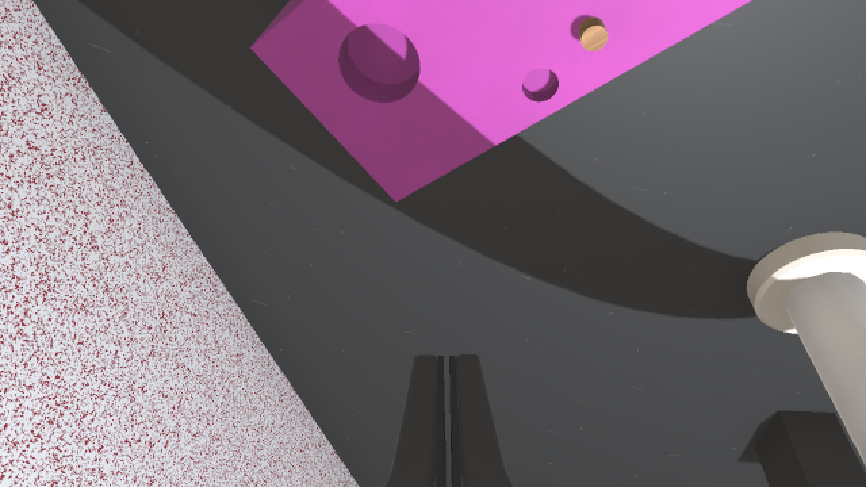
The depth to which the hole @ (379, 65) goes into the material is 0.02 meters.
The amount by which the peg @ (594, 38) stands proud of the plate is 0.01 meters.
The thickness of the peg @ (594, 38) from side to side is 0.01 meters.
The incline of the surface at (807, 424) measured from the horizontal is 90 degrees.
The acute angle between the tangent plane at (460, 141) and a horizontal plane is 0 degrees.
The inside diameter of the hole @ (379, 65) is 0.04 meters.
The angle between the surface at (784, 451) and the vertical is 0 degrees.
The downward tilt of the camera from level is 48 degrees.
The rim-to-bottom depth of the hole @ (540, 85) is 0.01 meters.
